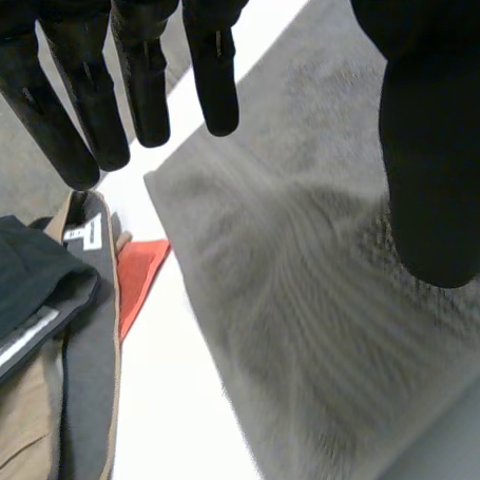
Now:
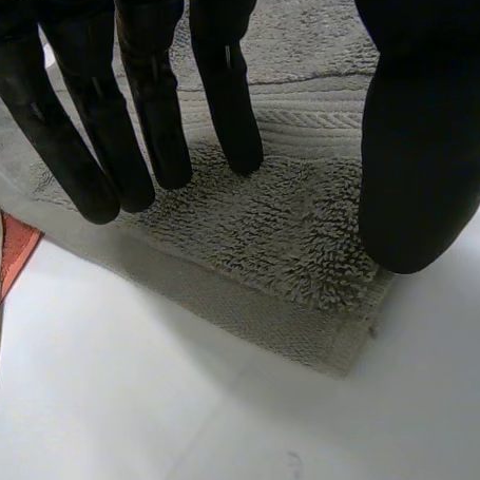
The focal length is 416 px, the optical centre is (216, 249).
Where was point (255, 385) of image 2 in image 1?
[287, 410]
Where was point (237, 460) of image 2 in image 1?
[274, 458]
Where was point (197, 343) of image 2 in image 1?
[253, 380]
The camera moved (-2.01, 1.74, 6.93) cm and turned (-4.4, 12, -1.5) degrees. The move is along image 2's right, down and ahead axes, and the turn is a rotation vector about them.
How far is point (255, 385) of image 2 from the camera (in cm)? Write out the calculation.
Same point in image 1: (287, 410)
Lens distortion: small
With the camera's turn undone = (287, 410) rotated by (4.4, -12, 1.5) degrees = (195, 373)
Parallax in x = 195 - 255 = -60 px
Pixels from centre = 195 - 216 = -21 px
Depth = (focal length * move right - pixels from centre * move ahead) / parallax = (416 * (-2.01) - (-21) * 6.93) / (-60) = (-836.16 - (-145.53)) / (-60) = -690.63 / (-60) = 11.5 cm
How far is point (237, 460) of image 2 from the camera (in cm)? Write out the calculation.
Same point in image 1: (274, 458)
Lens distortion: small
With the camera's turn undone = (274, 458) rotated by (4.4, -12, 1.5) degrees = (181, 419)
Parallax in x = 181 - 237 = -56 px
Pixels from centre = 181 - 216 = -35 px
Depth = (focal length * move right - pixels from centre * move ahead) / parallax = (416 * (-2.01) - (-35) * 6.93) / (-56) = (-836.16 - (-242.55)) / (-56) = -593.61 / (-56) = 10.6 cm
